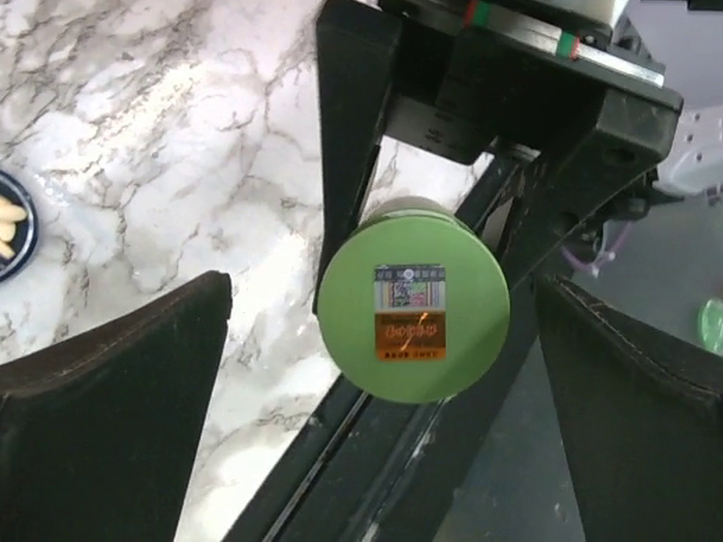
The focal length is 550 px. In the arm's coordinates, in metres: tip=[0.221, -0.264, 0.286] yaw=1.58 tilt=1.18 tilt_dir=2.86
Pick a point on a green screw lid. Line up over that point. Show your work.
Green screw lid: pixel (415, 294)
Going straight down, the gripper lands at: (381, 283)
Error right in the picture ≈ 0.000 m
Error up in the picture ≈ -0.004 m
Picture right, in the arm's axes = (cos(yaw), sin(yaw)) = (cos(1.58), sin(1.58)) = (-0.009, 1.000)
Picture up, in the arm's axes = (-sin(yaw), cos(yaw)) = (-1.000, -0.009)
Move = error right × picture right + error up × picture up = 0.000 × (-0.009, 1.000) + (-0.004) × (-1.000, -0.009) = (0.004, 0.000) m
Goal = tip + move = (0.221, -0.264) + (0.004, 0.000) = (0.225, -0.264) m
Length of the move = √(0.004² + 0.000²) = 0.004 m
Lined up before the move (within 0.02 m)? 0.004 < 0.02, so yes
